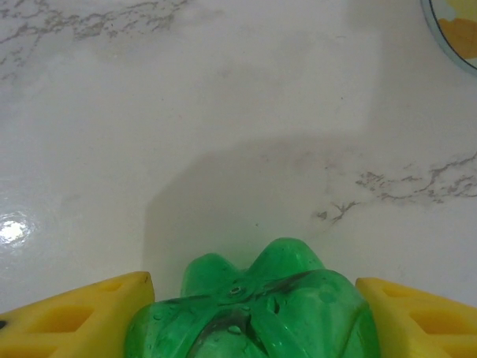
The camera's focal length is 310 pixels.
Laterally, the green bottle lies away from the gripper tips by 0.8 cm to the right.
